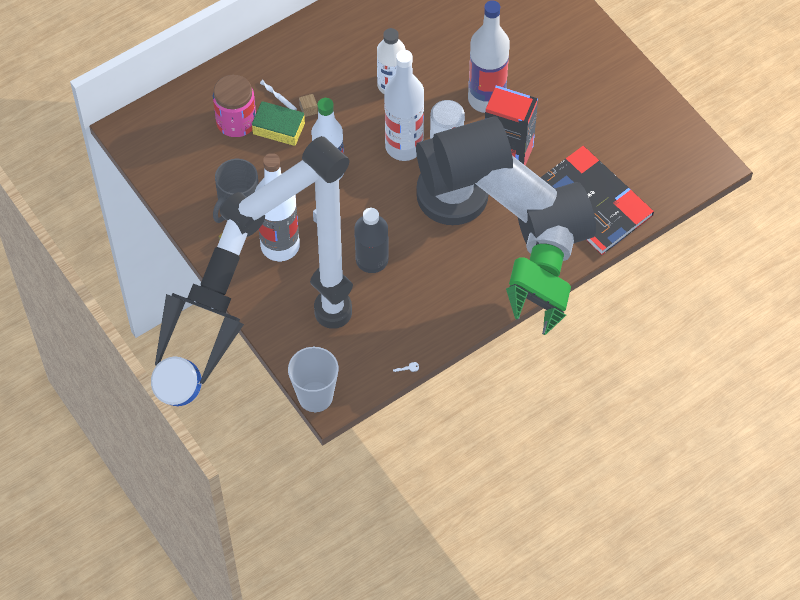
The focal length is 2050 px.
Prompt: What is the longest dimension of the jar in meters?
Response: 0.13 meters

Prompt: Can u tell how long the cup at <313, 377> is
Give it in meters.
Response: 0.12 meters

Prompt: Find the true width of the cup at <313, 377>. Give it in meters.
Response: 0.09 meters

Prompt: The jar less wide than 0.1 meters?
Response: yes

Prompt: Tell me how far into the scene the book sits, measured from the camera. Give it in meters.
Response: 4.02 meters

